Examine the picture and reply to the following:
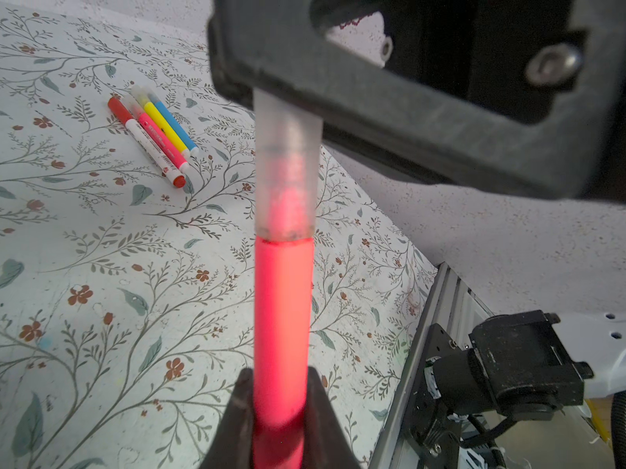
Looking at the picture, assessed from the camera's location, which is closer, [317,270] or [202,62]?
[317,270]

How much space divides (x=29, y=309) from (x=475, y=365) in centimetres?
43.8

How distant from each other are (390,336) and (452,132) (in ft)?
1.24

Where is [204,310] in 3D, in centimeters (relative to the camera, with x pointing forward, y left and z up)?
(25.1, 10.9, -7.0)

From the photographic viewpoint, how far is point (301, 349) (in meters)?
0.07

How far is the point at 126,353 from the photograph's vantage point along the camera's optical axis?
194 mm

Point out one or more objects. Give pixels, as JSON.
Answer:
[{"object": "pale translucent pen cap", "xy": [287, 162]}, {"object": "bright pink pen", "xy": [282, 317]}]

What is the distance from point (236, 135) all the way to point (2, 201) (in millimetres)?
319

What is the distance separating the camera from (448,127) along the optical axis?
57 mm

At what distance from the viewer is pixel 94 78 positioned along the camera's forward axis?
0.33m

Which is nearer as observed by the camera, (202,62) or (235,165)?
(235,165)

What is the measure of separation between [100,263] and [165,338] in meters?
0.09

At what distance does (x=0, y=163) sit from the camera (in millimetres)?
208

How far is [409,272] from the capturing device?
526 mm

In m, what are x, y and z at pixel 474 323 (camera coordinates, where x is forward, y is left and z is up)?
(0.552, -0.306, -0.160)

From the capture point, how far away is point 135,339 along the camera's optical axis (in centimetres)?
20.3

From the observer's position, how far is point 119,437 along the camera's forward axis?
168 millimetres

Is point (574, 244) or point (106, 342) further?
point (574, 244)
